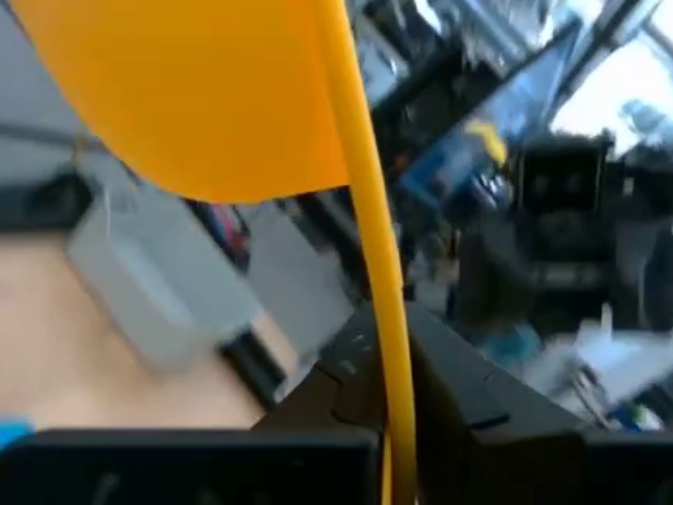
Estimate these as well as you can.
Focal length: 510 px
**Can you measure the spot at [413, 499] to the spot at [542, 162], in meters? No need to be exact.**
0.26 meters

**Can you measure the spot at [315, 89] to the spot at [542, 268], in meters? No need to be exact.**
0.24 meters

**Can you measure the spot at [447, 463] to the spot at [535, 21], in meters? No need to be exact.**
4.76 meters

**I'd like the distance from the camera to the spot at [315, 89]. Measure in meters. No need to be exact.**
0.08 meters

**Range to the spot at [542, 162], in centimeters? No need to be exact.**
30 centimeters

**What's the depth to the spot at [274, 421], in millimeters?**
61 millimeters

